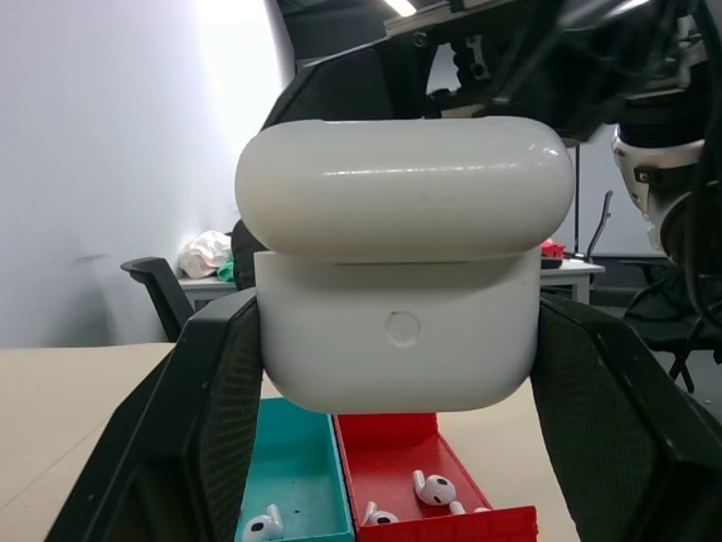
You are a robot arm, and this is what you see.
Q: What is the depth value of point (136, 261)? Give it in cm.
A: 93.7 centimeters
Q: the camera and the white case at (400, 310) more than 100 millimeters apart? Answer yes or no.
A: No
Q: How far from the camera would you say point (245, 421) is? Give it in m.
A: 0.080 meters
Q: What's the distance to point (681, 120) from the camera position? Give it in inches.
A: 10.7 inches
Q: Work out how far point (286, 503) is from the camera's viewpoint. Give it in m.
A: 0.280 meters
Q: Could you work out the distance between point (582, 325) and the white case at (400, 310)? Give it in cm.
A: 2.9 centimeters
